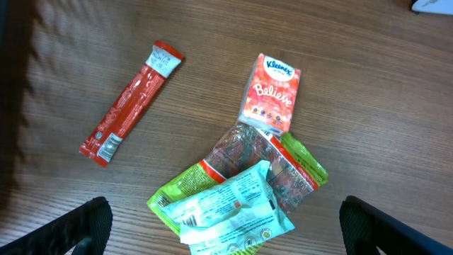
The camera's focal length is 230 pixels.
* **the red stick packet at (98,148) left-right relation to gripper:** left
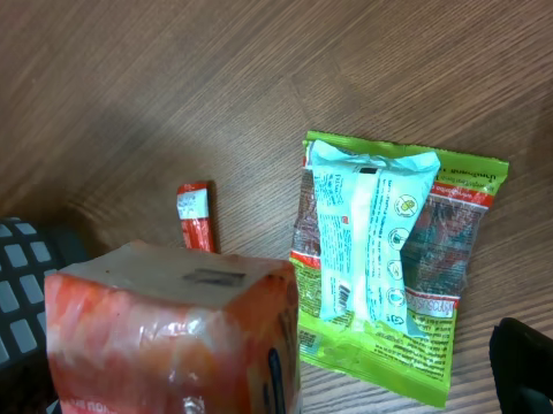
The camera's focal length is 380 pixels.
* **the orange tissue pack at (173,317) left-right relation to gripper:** left
